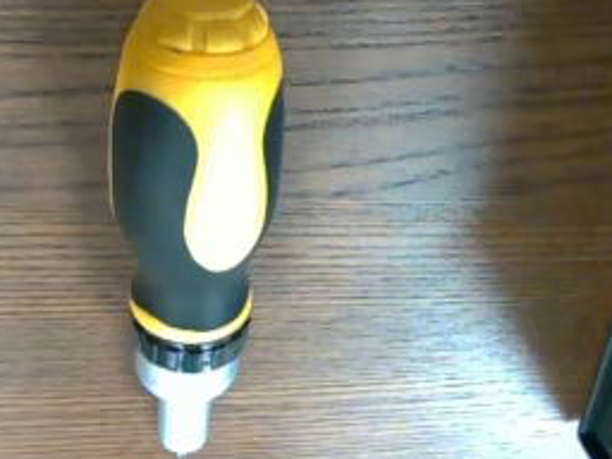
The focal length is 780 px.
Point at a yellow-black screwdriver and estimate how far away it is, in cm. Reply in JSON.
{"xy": [197, 113], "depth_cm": 11.9}
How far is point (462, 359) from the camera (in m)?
0.193
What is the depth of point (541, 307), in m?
0.189
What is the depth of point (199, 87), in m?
0.117
